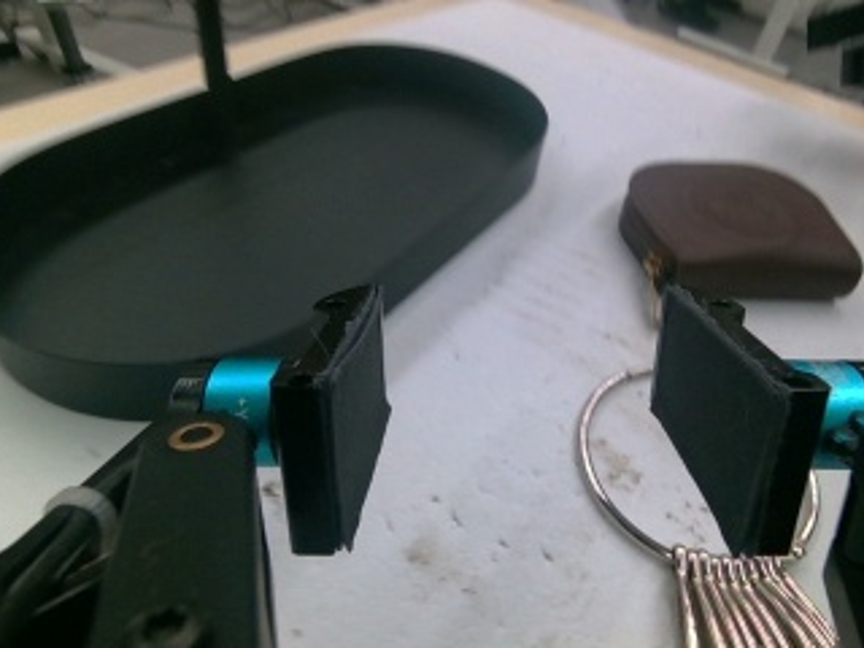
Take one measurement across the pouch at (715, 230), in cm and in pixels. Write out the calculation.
Real span ≈ 10.8 cm
Edge pixels: (622, 230), (843, 230)
Apparent span = 843 − 622 = 221 px
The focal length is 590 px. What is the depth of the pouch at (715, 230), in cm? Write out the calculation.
Depth = focal length × real span ÷ apparent span = 590 × 10.8 ÷ 221 = 28.8 cm
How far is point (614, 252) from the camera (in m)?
0.297
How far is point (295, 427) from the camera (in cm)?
7.5
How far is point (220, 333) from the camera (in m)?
0.224
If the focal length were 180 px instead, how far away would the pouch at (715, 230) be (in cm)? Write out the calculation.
Depth = focal length × real span ÷ apparent span = 180 × 10.8 ÷ 221 = 8.8 cm
